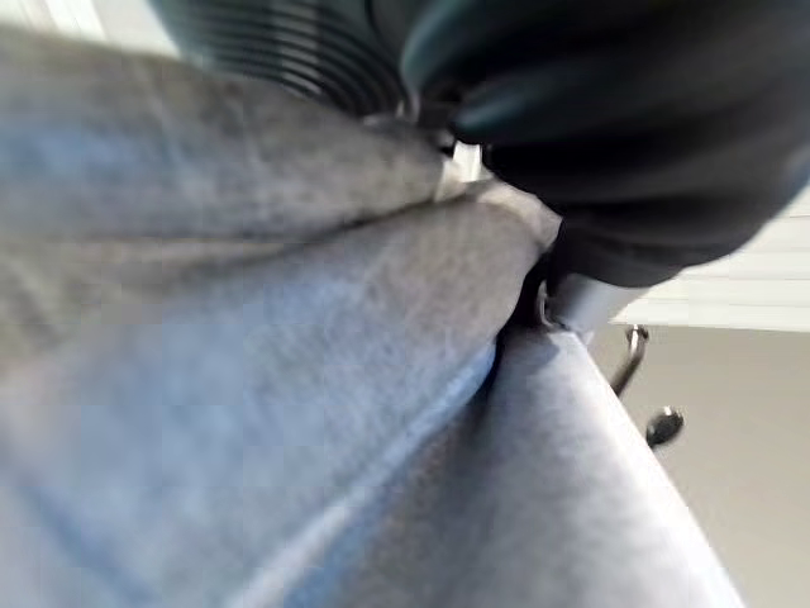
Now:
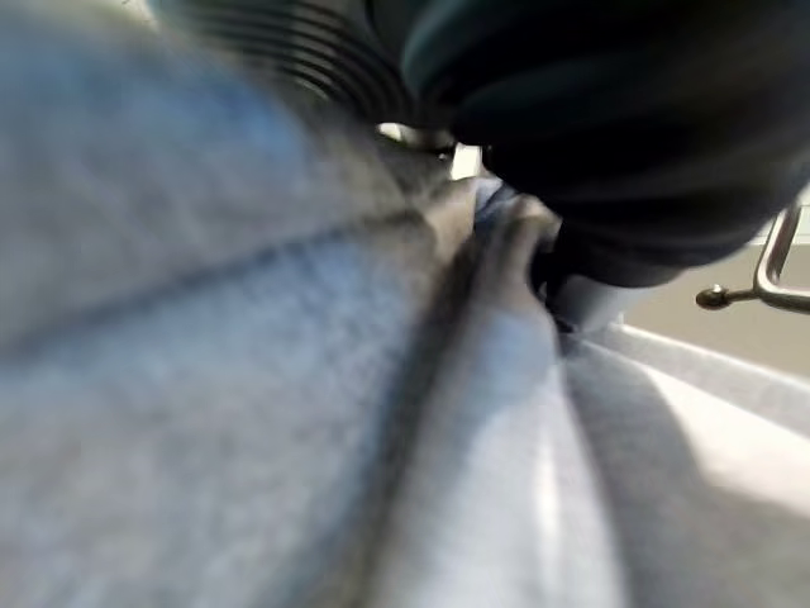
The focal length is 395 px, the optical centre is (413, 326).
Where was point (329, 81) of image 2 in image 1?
on the gripper
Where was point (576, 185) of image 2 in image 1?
on the gripper
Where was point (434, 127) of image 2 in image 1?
on the gripper
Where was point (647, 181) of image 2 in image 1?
on the gripper
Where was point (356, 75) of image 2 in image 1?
on the gripper
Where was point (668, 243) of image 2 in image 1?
on the gripper
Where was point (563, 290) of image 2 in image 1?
on the gripper
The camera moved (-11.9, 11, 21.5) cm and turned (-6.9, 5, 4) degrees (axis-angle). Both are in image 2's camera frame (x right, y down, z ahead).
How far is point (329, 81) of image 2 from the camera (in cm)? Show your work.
Match in image 1: it moves with the camera, so can't triangulate
Estimated depth: about 6.2 cm
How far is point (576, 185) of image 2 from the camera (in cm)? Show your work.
Match in image 1: it moves with the camera, so can't triangulate
Estimated depth: about 5.6 cm
